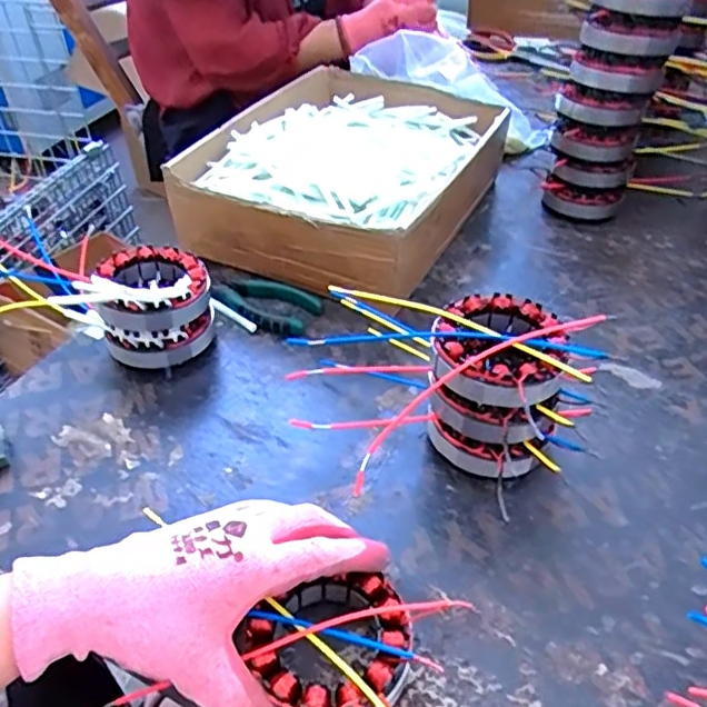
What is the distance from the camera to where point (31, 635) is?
0.277m

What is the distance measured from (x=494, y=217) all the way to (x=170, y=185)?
1.142ft

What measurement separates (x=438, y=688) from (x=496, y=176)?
59.7 centimetres

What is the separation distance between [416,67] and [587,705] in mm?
681

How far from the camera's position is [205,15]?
2.919ft

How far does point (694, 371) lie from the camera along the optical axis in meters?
0.539

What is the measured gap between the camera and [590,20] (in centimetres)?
60.4

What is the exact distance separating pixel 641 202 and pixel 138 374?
575 millimetres

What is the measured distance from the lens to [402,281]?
1.867ft

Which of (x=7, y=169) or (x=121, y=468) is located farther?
(x=7, y=169)

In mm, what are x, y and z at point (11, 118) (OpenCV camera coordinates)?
(-715, -492, 1369)

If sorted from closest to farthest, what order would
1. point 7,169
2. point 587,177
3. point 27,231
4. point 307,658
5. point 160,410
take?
point 307,658 < point 160,410 < point 587,177 < point 27,231 < point 7,169

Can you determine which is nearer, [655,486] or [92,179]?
[655,486]

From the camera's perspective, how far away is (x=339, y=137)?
2.233 feet

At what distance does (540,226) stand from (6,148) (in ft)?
3.946

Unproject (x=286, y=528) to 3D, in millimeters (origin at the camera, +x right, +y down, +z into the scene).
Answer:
(-35, 91, 340)

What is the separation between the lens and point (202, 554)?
314 millimetres

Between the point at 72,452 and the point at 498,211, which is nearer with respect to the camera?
the point at 72,452

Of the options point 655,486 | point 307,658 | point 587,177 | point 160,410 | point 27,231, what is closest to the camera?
point 307,658

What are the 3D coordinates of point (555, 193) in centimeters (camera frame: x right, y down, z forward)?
(21.8, -17.2, 70.7)

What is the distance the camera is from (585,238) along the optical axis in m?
0.688

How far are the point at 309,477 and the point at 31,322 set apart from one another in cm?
78.0

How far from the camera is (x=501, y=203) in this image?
74.6 centimetres
